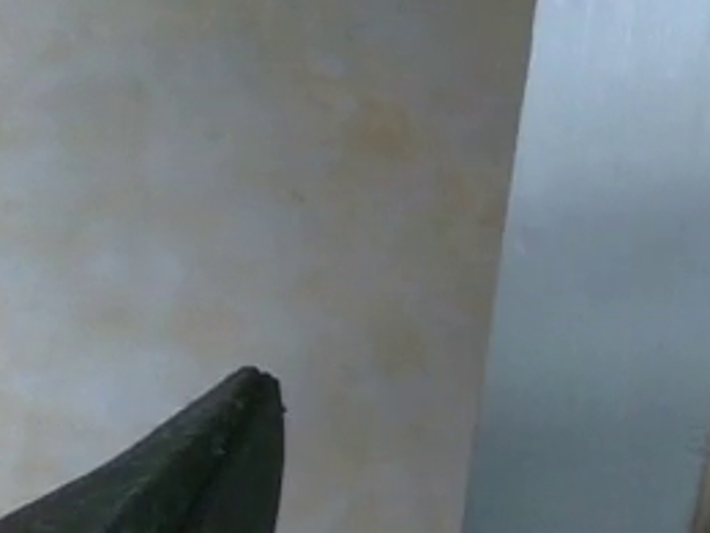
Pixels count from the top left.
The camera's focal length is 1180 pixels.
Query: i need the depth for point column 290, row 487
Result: roughly 347 millimeters
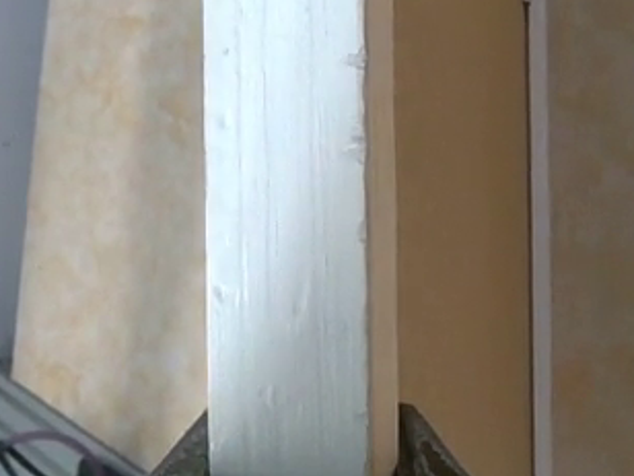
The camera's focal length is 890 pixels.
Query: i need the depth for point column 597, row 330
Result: roughly 400 millimeters
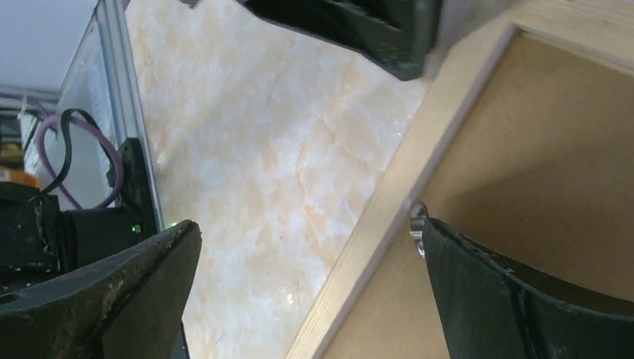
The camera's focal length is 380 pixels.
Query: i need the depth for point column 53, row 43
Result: roughly 518 millimeters
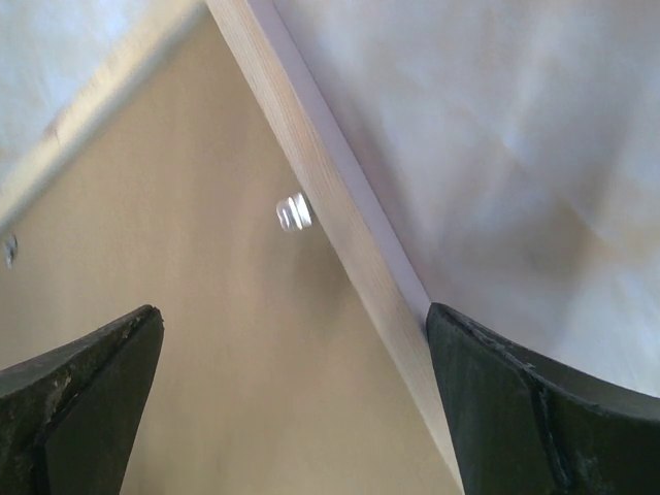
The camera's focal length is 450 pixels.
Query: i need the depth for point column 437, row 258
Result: roughly 163 millimeters
